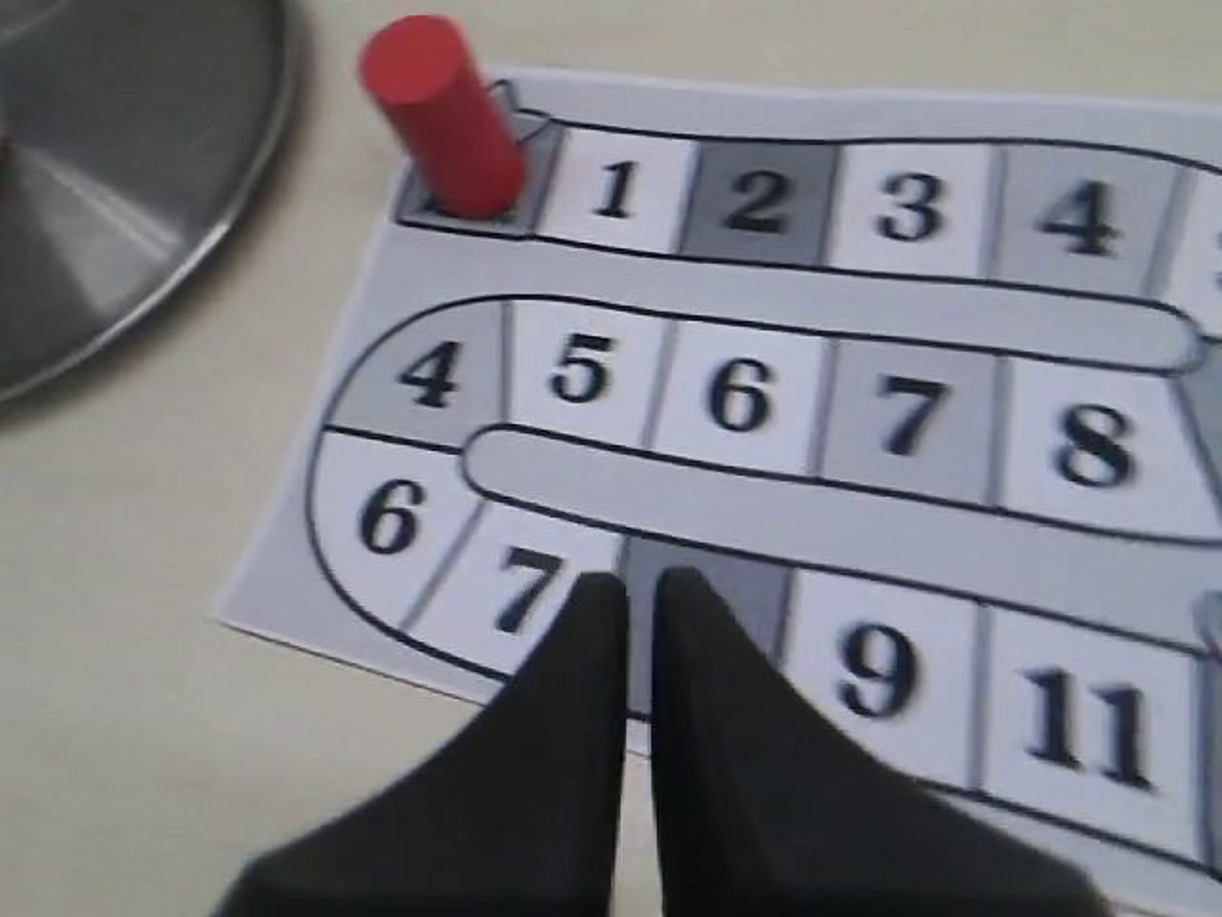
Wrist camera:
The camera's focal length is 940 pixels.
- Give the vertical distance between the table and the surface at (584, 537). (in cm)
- about 0.0 cm
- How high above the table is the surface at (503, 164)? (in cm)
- about 1.6 cm
